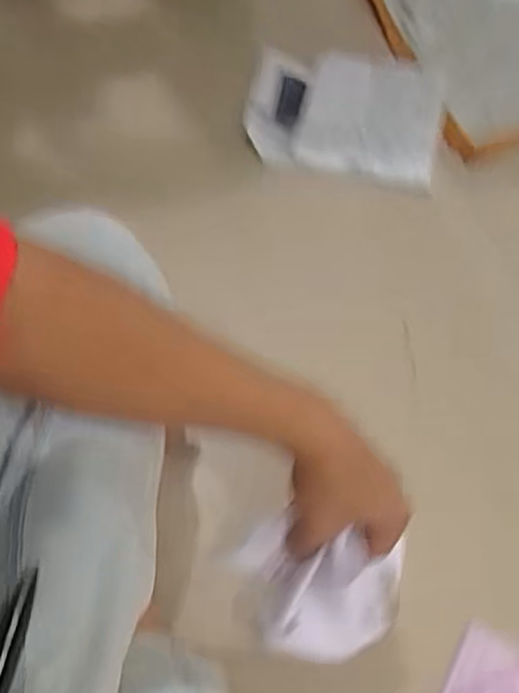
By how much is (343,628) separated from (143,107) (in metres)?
0.730

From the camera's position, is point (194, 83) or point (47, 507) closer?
point (47, 507)

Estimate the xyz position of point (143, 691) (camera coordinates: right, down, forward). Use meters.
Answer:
(-0.078, 0.233, 0.453)

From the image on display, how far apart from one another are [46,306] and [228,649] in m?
0.350

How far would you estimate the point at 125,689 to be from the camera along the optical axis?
45.2 cm

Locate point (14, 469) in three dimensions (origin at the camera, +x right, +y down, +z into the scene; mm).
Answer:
(-160, 81, 458)

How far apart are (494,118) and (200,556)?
68.3 cm

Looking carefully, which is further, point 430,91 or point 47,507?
point 430,91

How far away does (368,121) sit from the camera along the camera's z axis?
0.956 metres

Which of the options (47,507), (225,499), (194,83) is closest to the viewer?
(47,507)

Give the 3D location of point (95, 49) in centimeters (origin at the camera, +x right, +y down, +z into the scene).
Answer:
(-20.2, -35.4, 94.7)

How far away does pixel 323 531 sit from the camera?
1.522ft

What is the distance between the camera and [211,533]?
614 millimetres

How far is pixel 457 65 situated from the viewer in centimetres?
99.7

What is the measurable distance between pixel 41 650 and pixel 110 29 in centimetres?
76.7

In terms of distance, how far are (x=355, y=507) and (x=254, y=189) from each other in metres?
0.556

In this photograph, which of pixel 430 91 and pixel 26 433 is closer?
pixel 26 433

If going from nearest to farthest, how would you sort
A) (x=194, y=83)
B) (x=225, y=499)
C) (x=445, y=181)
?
(x=225, y=499) < (x=445, y=181) < (x=194, y=83)

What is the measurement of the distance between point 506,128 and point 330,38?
0.877ft

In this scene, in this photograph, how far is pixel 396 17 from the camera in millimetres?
1028

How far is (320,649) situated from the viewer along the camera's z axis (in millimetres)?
486

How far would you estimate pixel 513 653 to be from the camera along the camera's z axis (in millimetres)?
553

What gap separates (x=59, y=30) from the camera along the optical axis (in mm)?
944
